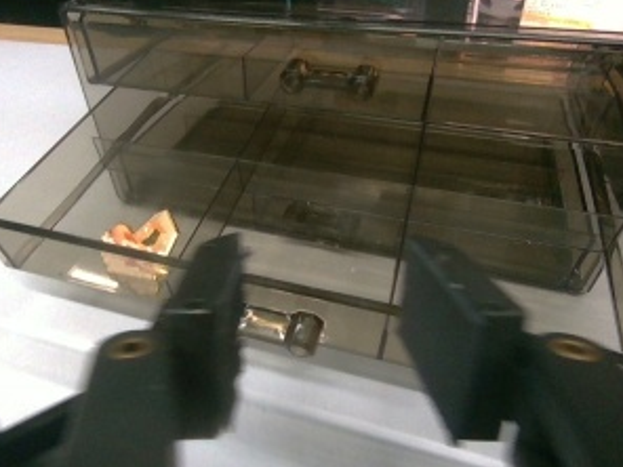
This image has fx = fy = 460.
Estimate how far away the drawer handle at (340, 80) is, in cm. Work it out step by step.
Actual size ≈ 3.6 cm
Edges: (280, 75), (375, 83)
Apparent size = √((375 − 280)² + (83 − 75)²) = 95 px
Distance from the camera = focal length × actual size ÷ apparent size = 460 × 3.6 ÷ 95 = 17.4 cm
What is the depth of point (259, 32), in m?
0.17
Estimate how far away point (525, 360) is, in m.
0.07
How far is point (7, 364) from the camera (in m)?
0.18
